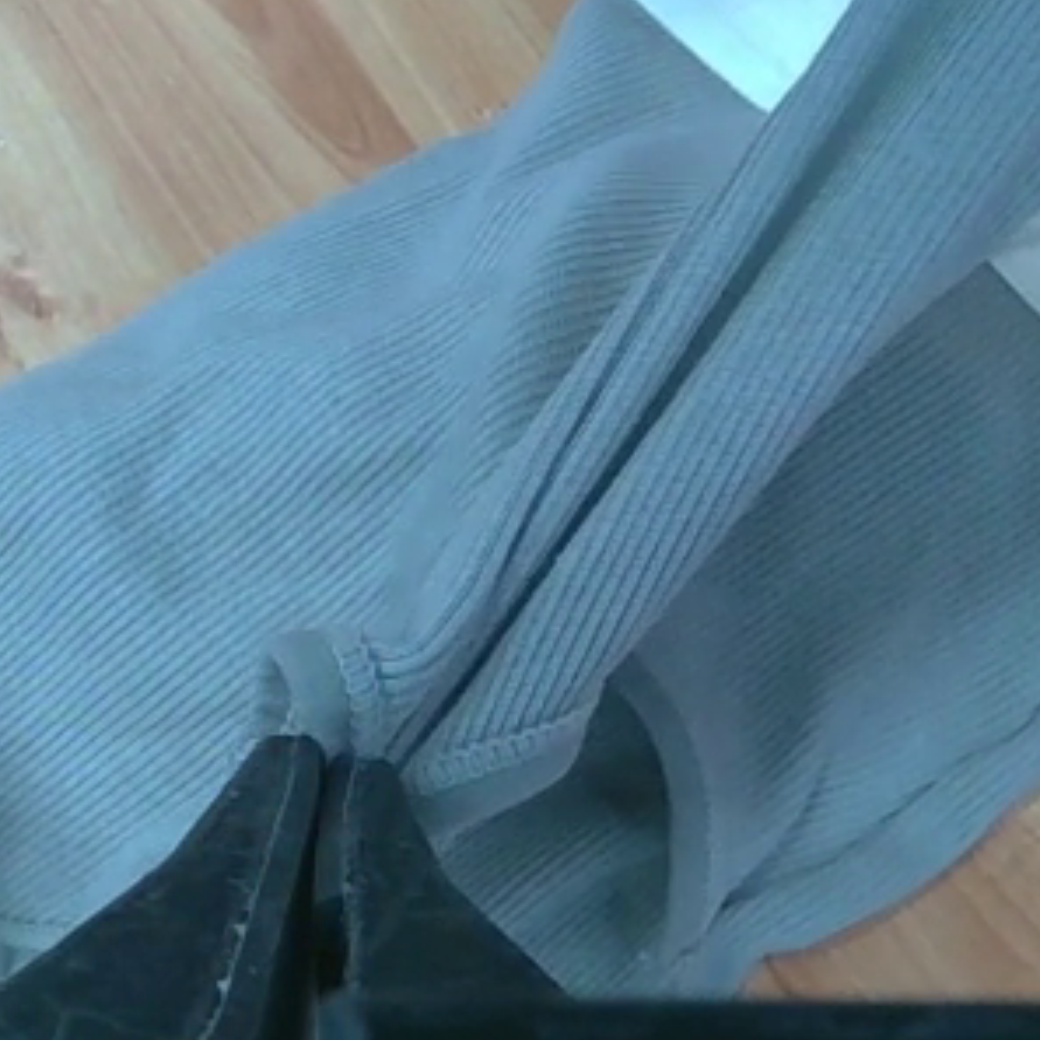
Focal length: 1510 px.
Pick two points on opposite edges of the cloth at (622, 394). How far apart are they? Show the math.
True span ~ 13.2 cm
Edges: (443, 142), (952, 859)
Span in pixels = sqrt((952 - 443)**2 + (859 - 142)**2) = 879 px
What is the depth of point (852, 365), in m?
0.154
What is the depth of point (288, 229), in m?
0.233
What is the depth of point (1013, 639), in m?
0.214
